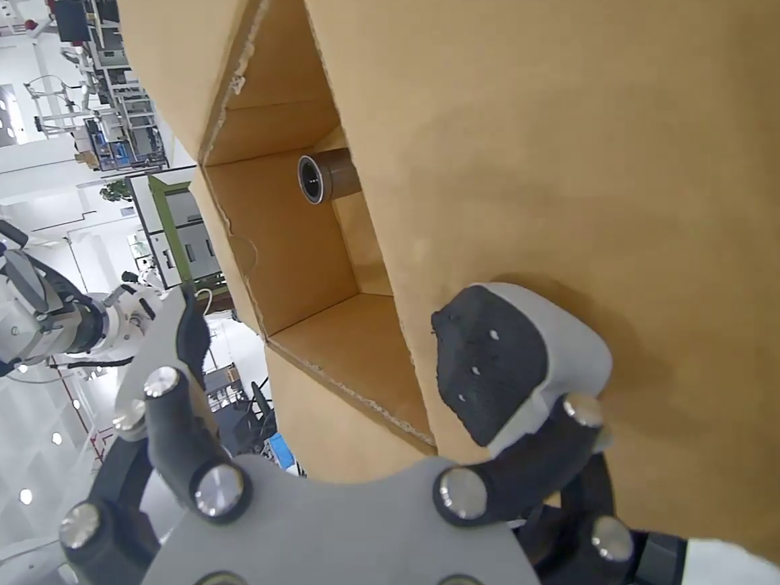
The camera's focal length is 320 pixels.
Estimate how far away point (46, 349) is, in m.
0.307
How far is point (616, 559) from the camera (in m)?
0.050
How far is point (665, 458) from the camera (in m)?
0.085
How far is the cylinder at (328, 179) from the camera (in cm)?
31.3
